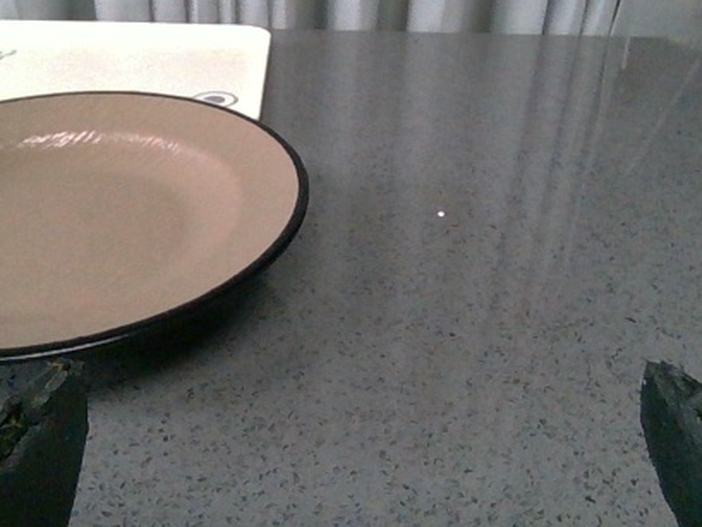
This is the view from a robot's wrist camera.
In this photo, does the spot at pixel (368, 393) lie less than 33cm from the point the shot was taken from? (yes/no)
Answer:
Yes.
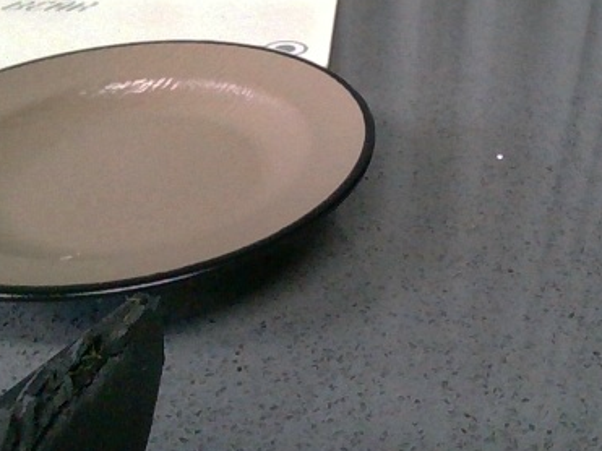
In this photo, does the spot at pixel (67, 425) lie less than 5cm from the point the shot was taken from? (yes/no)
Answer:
No.
